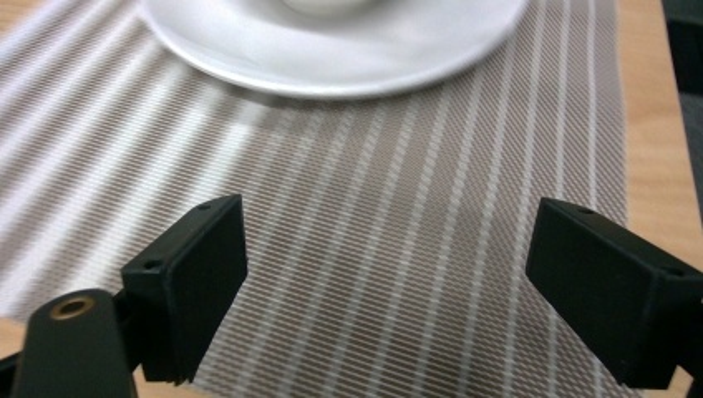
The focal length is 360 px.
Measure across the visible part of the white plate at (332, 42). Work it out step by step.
Physical span ~ 13.9 cm
Opposite edges: (169, 50), (491, 50)
Span in pixels = 491 - 169 = 322 px
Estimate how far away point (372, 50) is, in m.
0.17
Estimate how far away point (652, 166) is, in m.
0.14
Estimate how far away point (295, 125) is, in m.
0.16
